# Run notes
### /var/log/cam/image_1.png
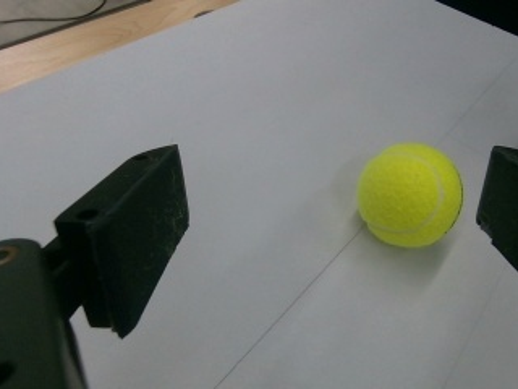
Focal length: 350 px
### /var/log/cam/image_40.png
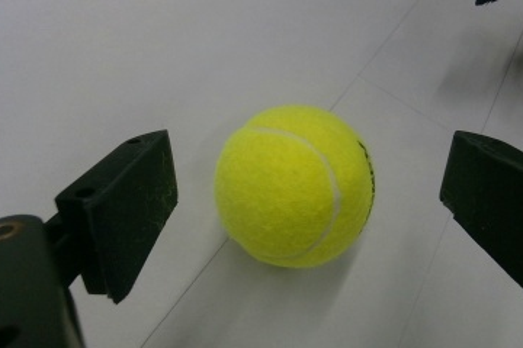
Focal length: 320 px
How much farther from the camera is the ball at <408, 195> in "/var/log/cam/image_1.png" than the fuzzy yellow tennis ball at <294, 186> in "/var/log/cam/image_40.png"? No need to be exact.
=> 9 cm
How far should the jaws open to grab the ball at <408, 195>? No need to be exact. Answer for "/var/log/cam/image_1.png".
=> 6 cm
